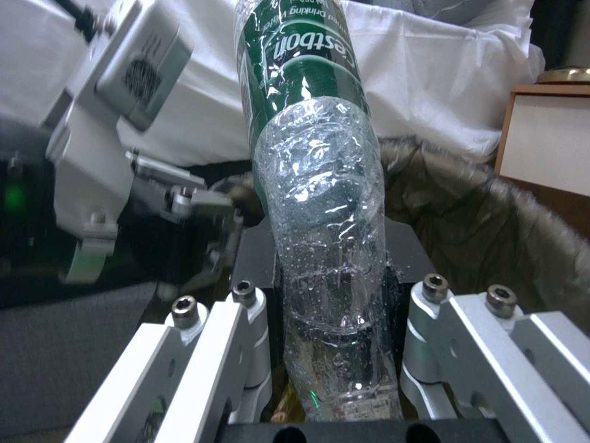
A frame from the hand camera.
What is the distance between the camera and the spot at pixel column 31, row 359?
A. 757 mm
B. 213 mm
C. 401 mm
C
Does the spot at pixel column 194, row 113 appear closer to the camera than the spot at pixel column 506, row 164 in this picture?
A. Yes
B. No
A
is the spot at pixel column 375, row 27 behind the spot at pixel column 74, row 375 depth-wise
A. No
B. Yes
B
Identify whichever of the spot at pixel column 40, row 345 and the spot at pixel column 67, row 45 lies farther from the camera.
A. the spot at pixel column 67, row 45
B. the spot at pixel column 40, row 345
B
